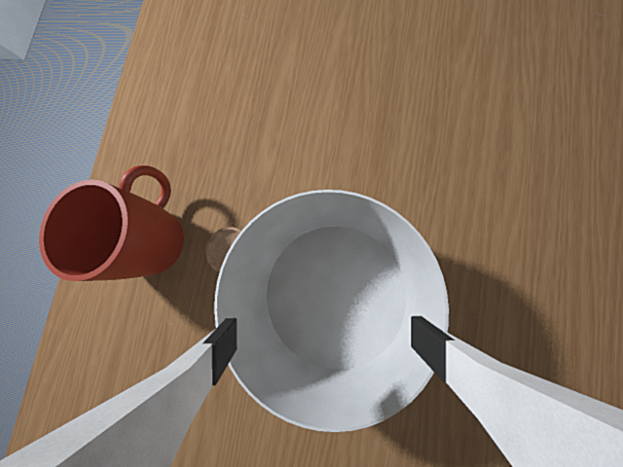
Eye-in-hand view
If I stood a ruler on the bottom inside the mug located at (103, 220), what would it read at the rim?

roughly 8 centimetres

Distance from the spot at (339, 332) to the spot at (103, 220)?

roughly 28 centimetres

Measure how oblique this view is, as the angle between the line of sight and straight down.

roughly 13°

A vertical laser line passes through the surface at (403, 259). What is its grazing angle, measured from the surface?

roughly 9°

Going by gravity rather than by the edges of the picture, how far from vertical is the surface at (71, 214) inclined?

roughly 1°

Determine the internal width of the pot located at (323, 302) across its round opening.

roughly 16 centimetres

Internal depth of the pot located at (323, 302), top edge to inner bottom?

roughly 8 centimetres

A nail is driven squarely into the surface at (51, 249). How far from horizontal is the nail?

roughly 1°

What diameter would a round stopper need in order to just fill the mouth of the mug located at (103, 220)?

roughly 8 centimetres

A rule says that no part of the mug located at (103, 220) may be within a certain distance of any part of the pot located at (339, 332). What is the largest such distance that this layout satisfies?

roughly 9 centimetres

